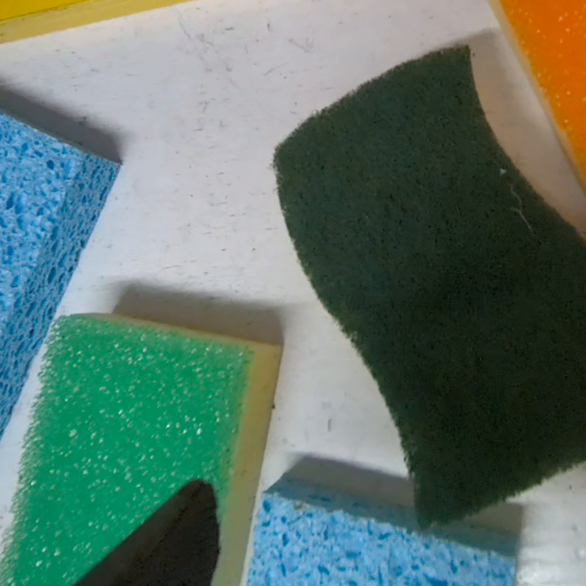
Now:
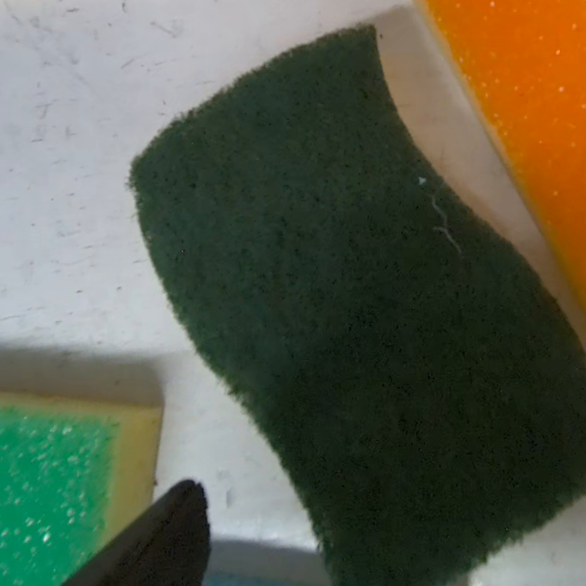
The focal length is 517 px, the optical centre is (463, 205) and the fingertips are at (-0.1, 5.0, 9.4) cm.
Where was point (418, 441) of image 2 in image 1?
[489, 379]
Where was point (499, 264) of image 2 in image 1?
[563, 243]
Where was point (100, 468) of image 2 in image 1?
[240, 383]
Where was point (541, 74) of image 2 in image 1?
out of view
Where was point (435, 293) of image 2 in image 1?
[509, 262]
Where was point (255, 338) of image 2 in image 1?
[365, 288]
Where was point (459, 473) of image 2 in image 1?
[521, 409]
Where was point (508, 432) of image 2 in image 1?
[564, 380]
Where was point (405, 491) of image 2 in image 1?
[478, 418]
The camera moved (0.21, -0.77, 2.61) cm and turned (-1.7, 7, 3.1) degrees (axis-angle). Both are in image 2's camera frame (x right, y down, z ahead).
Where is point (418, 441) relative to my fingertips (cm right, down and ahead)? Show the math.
Same point in image 1: (489, 379)
Lens distortion: small
Without the rotation = (489, 379) rotated by (1.7, -7, -3.1) degrees = (435, 362)
Disparity in y = 362 − 441 = -79 px
Pixels from centre = 362 − 205 = 157 px
Depth = (focal length × move down − pixels from centre × move ahead) / disparity = (517 × (-0.77) − 157 × 2.61) / (-79) = (-398.09 − 409.77) / (-79) = -807.86 / (-79) = 10.2 cm
Right of the camera ≈ -0.9 cm
Down from the camera ≈ 4.4 cm
Offset = (right, down, depth) − fingertips = (-0.9, 4.4, 10.2) − (-0.1, 5.0, 9.4) = (-0.8, -0.6, 0.8) cm
Would closing now pinch that exact spot? maybe
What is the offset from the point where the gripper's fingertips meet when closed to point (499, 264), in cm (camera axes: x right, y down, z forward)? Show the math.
Same point in image 1: (563, 243)
Lens distortion: small
Without the rotation = (563, 243) rotated by (1.7, -7, -3.1) degrees = (500, 223)
Disparity in y = 223 − 264 = -41 px
Pixels from centre = 223 − 205 = 18 px
Depth = (focal length × move down − pixels from centre × move ahead) / disparity = (517 × (-0.77) − 18 × 2.61) / (-41) = (-398.09 − 46.98) / (-41) = -445.07 / (-41) = 10.9 cm
Right of the camera = (x − centre x) × depth / focal length = (499 − 463) × 10.9 / 517 = 0.8 cm
Down from the camera = (y − centre y) × depth / focal length = (264 − 205) × 10.9 / 517 = 1.2 cm
Offset = (right, down, depth) − fingertips = (0.8, 1.2, 10.9) − (-0.1, 5.0, 9.4) = (0.9, -3.8, 1.5) cm
Would closing now pinch that exact spot? no
